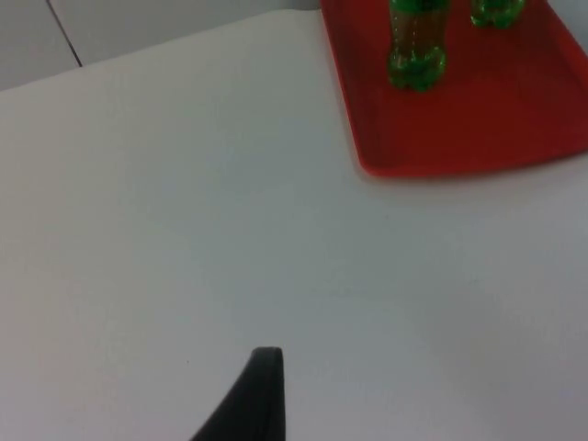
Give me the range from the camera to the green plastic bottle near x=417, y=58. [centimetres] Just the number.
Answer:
58.1
